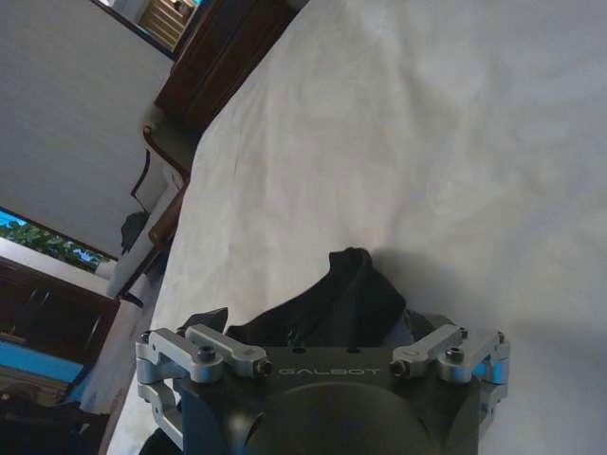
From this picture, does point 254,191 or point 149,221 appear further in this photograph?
point 149,221

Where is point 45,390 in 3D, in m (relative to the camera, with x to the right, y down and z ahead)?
(-2.886, 1.826, 4.188)

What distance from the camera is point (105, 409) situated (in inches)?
117.64

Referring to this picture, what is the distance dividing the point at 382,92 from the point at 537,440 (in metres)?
0.38

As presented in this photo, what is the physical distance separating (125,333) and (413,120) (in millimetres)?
3992

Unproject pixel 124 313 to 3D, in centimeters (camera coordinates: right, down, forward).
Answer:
(-200.3, 95.7, 423.1)

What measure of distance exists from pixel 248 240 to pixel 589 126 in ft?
1.41

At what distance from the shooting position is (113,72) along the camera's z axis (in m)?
3.01

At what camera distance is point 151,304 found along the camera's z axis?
3.45 metres

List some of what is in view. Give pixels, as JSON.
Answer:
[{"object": "T-shirt", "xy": [332, 302]}]

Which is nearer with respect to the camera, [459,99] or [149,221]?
[459,99]

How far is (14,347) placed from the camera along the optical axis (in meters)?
3.79

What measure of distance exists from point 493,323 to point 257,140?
25.36 inches

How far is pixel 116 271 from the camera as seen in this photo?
3481 millimetres

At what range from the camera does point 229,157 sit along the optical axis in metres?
0.91

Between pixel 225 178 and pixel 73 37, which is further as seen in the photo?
pixel 73 37

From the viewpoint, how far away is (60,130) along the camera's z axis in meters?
3.26

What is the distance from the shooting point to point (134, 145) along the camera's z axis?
339.7 cm
